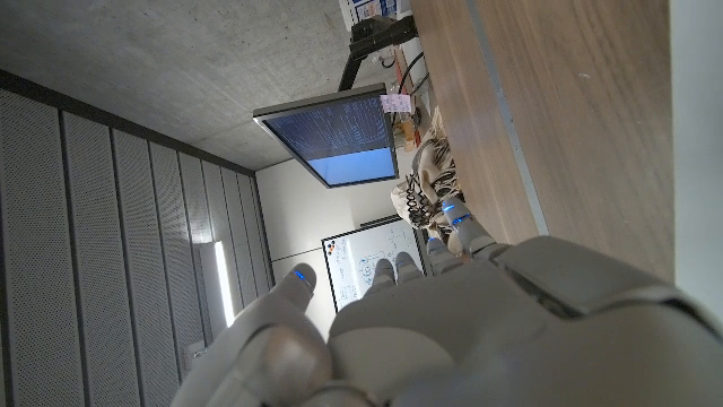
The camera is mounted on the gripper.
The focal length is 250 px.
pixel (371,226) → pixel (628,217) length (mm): 1924
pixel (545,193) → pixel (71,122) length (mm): 1833
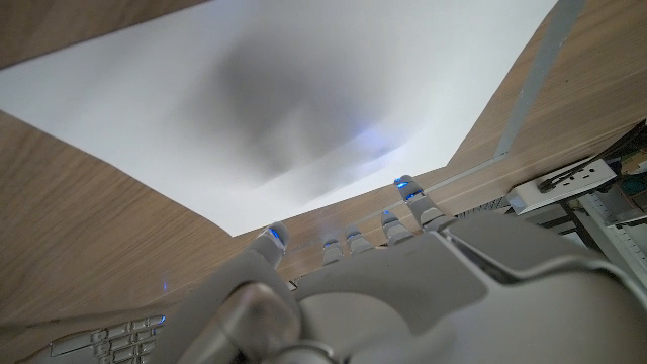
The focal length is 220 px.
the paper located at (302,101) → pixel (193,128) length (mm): 68
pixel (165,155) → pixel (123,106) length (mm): 38
